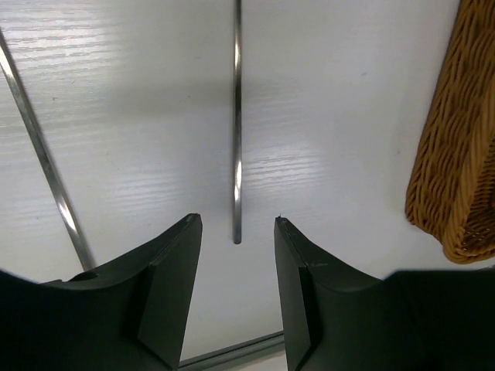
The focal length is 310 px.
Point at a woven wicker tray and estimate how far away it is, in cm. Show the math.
Position in the image: (451, 191)
Opposite edges: (450, 41), (450, 260)
Span in pixels = 260 - 41 = 219 px
Real span ≈ 18.6 cm
Depth = focal length · real span / span in pixels = 310 · 18.6 / 219 = 26.3 cm
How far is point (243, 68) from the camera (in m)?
0.20
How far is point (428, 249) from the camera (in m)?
0.36
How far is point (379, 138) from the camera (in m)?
0.27
